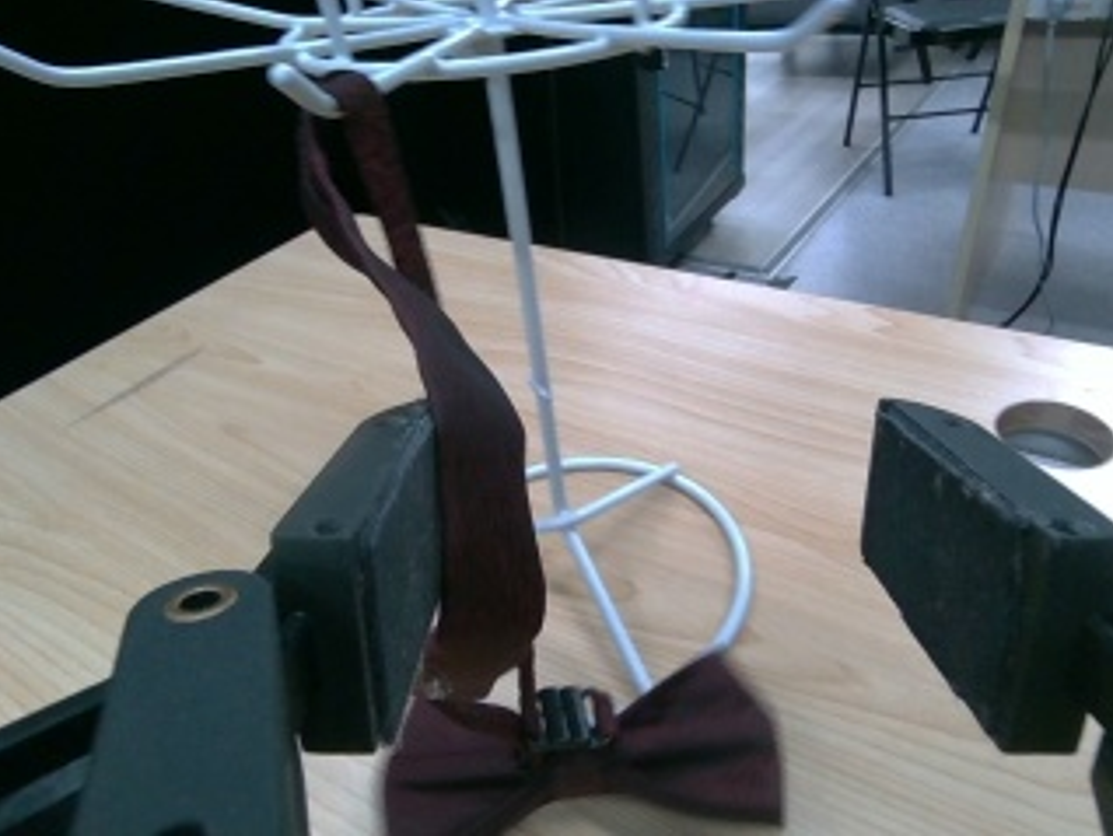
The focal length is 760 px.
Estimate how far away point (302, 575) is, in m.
0.068
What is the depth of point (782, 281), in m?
1.832
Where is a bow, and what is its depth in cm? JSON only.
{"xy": [680, 753], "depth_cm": 24.0}
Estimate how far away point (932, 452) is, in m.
0.087
